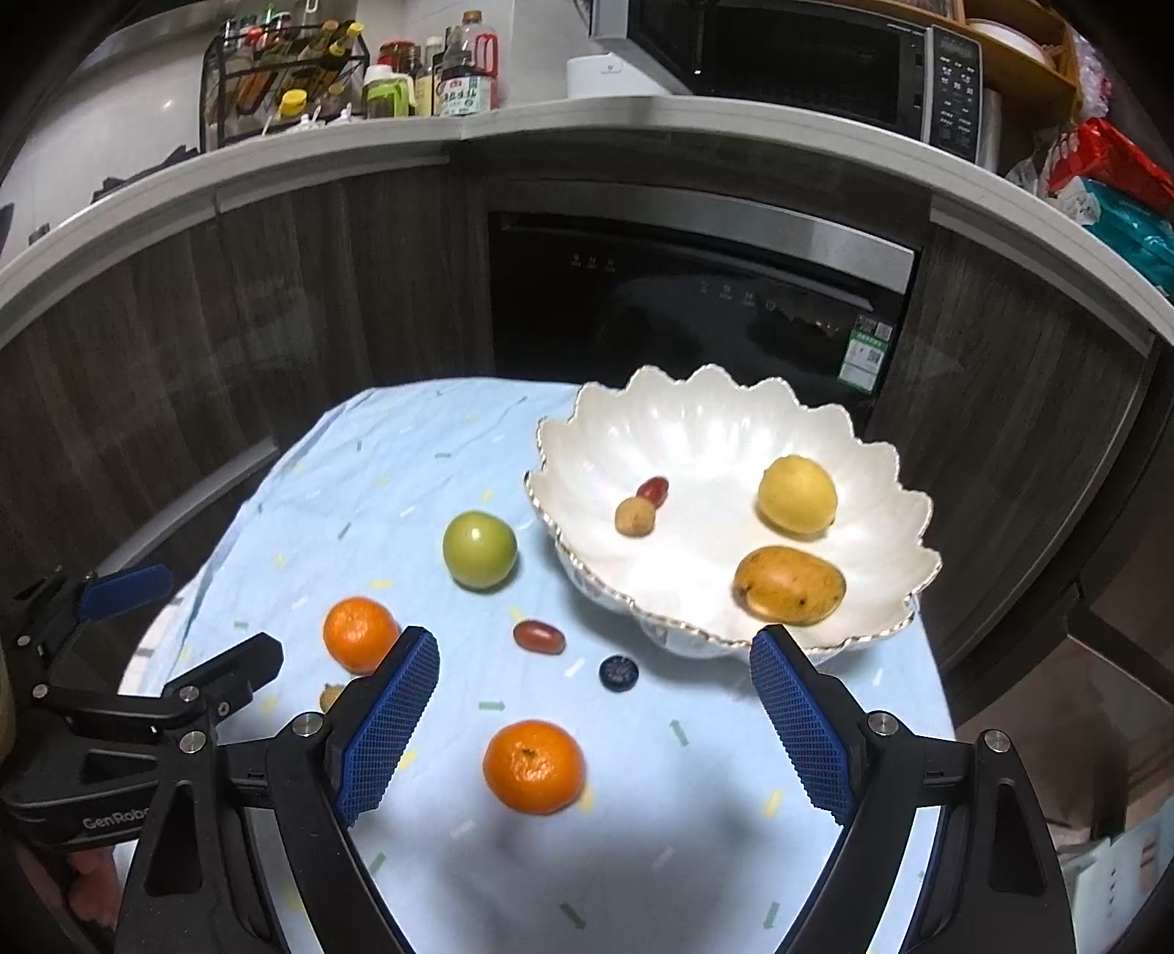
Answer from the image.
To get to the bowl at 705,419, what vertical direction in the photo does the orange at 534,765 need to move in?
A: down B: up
B
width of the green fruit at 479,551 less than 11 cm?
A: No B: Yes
B
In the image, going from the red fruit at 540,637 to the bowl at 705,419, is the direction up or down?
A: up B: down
A
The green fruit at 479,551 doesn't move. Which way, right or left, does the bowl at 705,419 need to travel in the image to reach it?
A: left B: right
A
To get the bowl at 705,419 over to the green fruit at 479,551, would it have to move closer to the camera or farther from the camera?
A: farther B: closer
B
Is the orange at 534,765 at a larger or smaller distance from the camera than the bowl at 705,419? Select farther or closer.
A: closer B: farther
A
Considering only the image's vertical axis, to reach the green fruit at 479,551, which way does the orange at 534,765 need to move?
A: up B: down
A
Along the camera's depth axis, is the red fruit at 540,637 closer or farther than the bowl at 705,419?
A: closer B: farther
A
